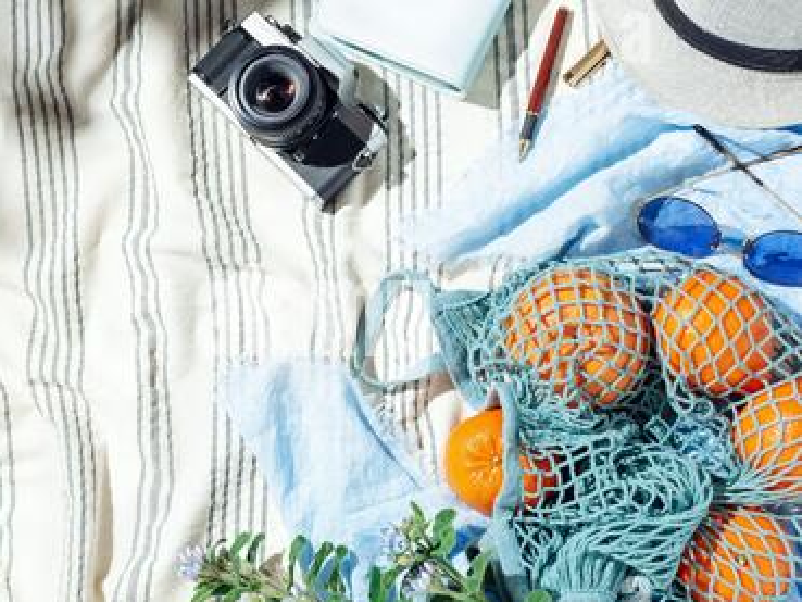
**Question:** What's the grasp width for the camera lens near 279,96?
**Answer:** ~0.064 m

**Question:** What's the grasp width for the orange near 581,333?
**Answer:** ~0.087 m

**Question:** What distance is there between the camera lens near 279,96 and the orange near 581,333?
**Answer:** ~0.251 m

**Question:** Along its longest axis, how long is the black and silver camera?
**Answer:** ~0.124 m

**Question:** What distance separates the blue tinted lens near 679,227 from the sprig of greenery near 394,594?
**Answer:** ~0.299 m

**Question:** Estimate the actual length of the blue tinted lens near 679,227.
**Answer:** ~0.054 m

